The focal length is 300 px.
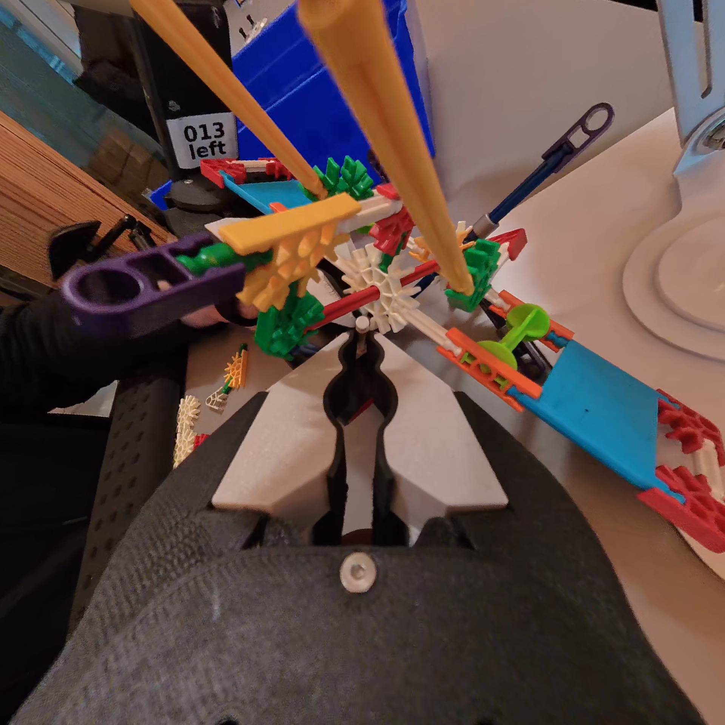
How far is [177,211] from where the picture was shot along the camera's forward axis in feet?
0.577

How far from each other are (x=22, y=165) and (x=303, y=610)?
80.5 centimetres

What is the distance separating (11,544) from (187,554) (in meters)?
0.347

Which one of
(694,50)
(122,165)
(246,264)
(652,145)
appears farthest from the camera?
(122,165)

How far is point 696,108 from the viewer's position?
140mm

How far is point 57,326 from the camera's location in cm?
30.1

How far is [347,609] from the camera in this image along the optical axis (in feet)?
0.149

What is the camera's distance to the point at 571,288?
172mm

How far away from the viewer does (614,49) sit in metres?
0.225

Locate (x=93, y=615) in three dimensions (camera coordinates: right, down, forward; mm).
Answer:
(-42, 40, 47)

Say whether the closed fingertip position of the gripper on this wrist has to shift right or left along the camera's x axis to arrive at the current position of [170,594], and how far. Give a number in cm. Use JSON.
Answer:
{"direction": "left", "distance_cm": 3.0}

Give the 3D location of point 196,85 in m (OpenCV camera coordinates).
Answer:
(-0.089, -0.149, 0.163)

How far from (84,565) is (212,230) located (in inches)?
12.03

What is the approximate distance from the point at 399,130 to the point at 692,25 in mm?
160

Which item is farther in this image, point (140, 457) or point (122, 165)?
point (122, 165)

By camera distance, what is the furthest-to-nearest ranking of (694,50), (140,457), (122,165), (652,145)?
1. (122,165)
2. (140,457)
3. (652,145)
4. (694,50)

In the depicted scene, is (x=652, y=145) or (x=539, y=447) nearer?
(x=539, y=447)

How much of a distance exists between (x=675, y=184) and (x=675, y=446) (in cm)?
14.4

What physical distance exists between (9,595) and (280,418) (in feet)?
1.123

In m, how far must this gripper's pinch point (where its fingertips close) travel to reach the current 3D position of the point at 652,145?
0.207

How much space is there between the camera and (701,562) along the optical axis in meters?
0.114

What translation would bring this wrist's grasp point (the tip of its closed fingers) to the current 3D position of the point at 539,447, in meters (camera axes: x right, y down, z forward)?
(0.089, 0.058, 0.001)

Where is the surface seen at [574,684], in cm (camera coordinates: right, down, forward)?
(2.7, 4.1, 3.9)

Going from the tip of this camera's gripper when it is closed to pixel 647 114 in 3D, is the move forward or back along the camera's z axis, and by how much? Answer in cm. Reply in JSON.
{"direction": "forward", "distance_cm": 4.0}

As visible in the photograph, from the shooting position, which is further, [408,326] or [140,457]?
[140,457]

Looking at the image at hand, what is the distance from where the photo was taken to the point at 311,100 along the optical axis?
23.0cm

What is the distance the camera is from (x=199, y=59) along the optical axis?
0.249 feet
